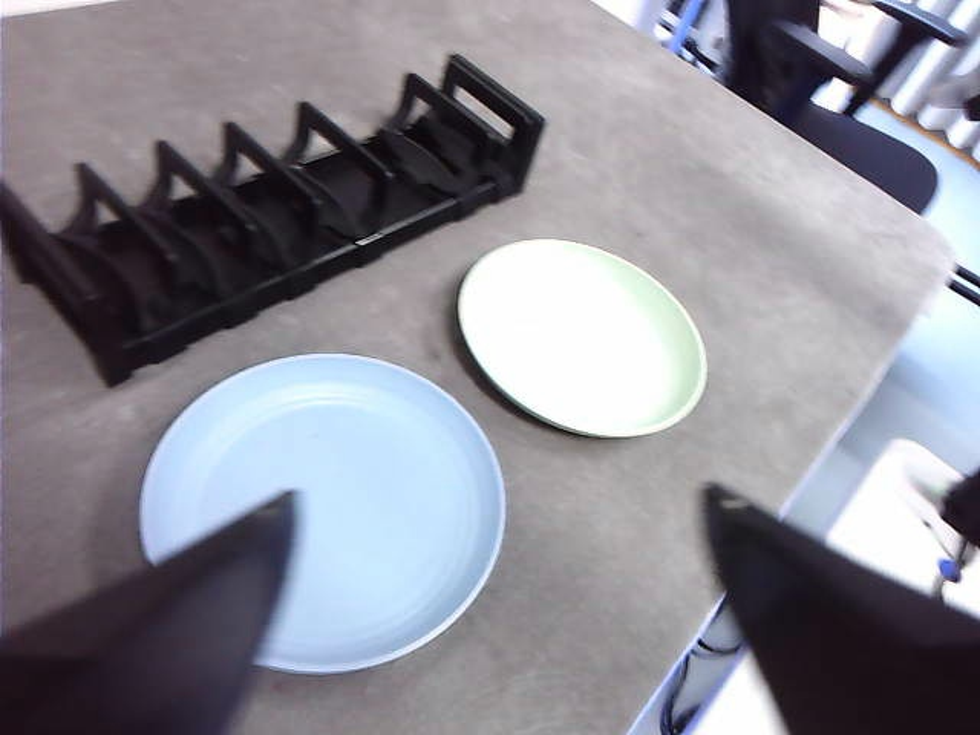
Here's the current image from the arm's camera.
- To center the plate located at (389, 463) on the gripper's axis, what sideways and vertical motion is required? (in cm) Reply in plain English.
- The sideways and vertical offset from the gripper's axis to the plate located at (389, 463) is 7.1cm to the left and 14.0cm down.
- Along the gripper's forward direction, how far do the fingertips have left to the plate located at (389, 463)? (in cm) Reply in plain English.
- The along-axis distance from the fingertips to the plate located at (389, 463) works out to 27.8cm.
